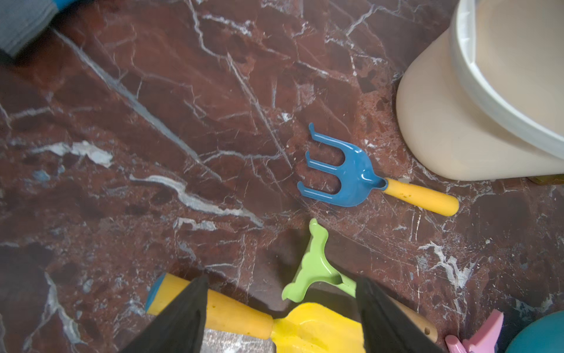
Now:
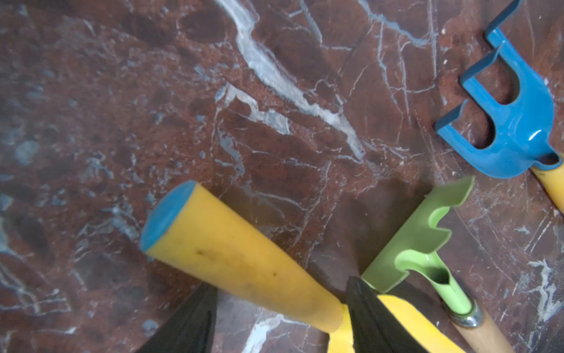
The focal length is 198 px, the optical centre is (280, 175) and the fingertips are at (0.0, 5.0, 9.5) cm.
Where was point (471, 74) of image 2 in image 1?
[309, 159]
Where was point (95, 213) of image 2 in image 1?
[121, 306]
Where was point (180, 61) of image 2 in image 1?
[153, 217]
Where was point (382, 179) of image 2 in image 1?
[280, 232]
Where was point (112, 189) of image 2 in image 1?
[128, 290]
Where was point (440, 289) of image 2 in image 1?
[341, 287]
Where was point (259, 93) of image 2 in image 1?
[195, 215]
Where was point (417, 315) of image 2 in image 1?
[323, 309]
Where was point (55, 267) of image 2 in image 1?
[104, 344]
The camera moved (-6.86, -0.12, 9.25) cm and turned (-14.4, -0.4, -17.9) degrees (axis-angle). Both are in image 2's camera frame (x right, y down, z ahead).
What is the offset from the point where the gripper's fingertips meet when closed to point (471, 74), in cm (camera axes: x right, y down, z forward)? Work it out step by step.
Match in image 1: (309, 159)
Lens distortion: small
Without the rotation = (309, 159) rotated by (14.4, 0.4, 17.9) degrees = (323, 118)
Disparity in x = 323 - 471 = -148 px
Pixels from centre = 323 - 280 = 43 px
Depth = (focal length × move right - pixels from centre × move ahead) / disparity = (198 × (-6.86) - 43 × 9.25) / (-148) = (-1358.28 - 397.75) / (-148) = -1756.03 / (-148) = 11.9 cm
Right of the camera ≈ 11.5 cm
Down from the camera ≈ -5.7 cm
From the fingertips = (right, down, depth) - fingertips = (11.5, -5.7, 11.9) - (0.0, 5.0, 9.5) = (11.5, -10.7, 2.4) cm
Between the fingers? no
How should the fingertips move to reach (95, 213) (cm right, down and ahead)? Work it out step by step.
Match in image 1: (121, 306)
Lens distortion: small
Without the rotation = (121, 306) rotated by (14.4, 0.4, 17.9) degrees = (115, 197)
Disparity in x = 115 - 95 = 20 px
Pixels from centre = 115 - 280 = -165 px
Depth = (focal length × move right - pixels from centre × move ahead) / disparity = (198 × (-6.86) - (-165) × 9.25) / 20 = (-1358.28 - (-1526.25)) / 20 = 167.97 / 20 = 8.4 cm
Right of the camera = (x - centre x) × depth / focal length = (95 - 280) × 8.4 / 198 = -7.8 cm
Down from the camera = (y - centre y) × depth / focal length = (213 - 175) × 8.4 / 198 = 1.6 cm
From the fingertips = (right, down, depth) - fingertips = (-7.8, 1.6, 8.4) - (0.0, 5.0, 9.5) = (-7.8, -3.4, -1.1) cm
Between the fingers? no
